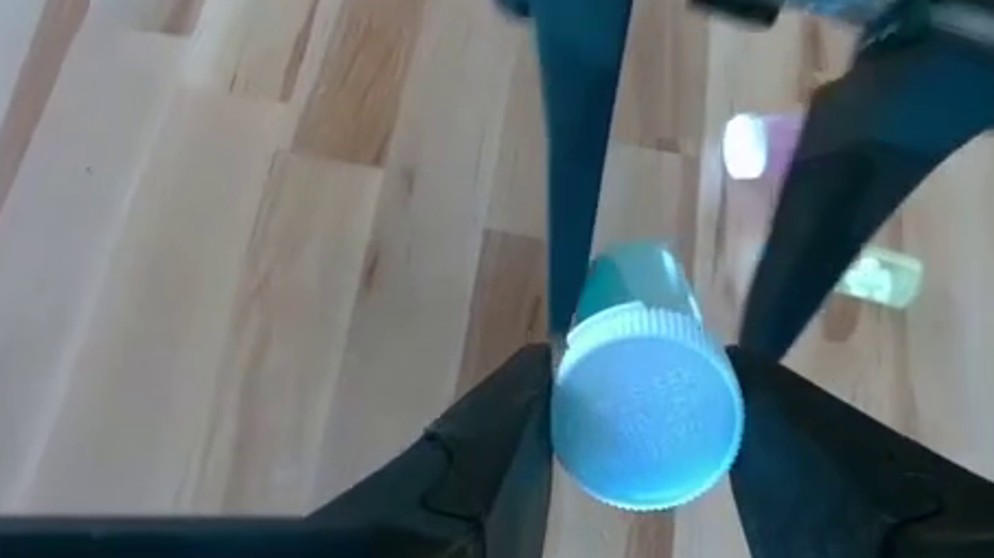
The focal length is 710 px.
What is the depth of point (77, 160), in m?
0.27
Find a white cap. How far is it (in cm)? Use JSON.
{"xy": [646, 397], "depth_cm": 9.0}
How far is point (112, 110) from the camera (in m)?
0.28
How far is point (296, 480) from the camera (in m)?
0.24
